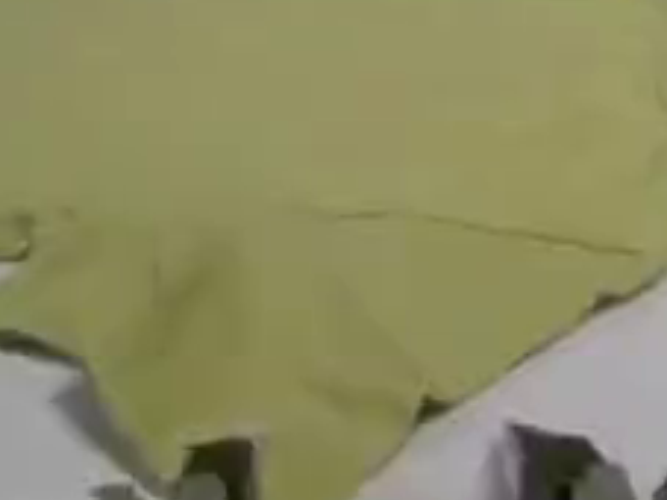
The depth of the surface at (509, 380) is 25.8 cm.
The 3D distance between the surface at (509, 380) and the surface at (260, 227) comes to 10.0 cm.
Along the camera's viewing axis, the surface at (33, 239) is 32.1 cm out.
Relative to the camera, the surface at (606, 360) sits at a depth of 26.5 cm.
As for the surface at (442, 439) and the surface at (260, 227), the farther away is the surface at (260, 227).
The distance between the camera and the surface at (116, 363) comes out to 25.4 cm.
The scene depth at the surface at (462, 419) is 24.2 cm.
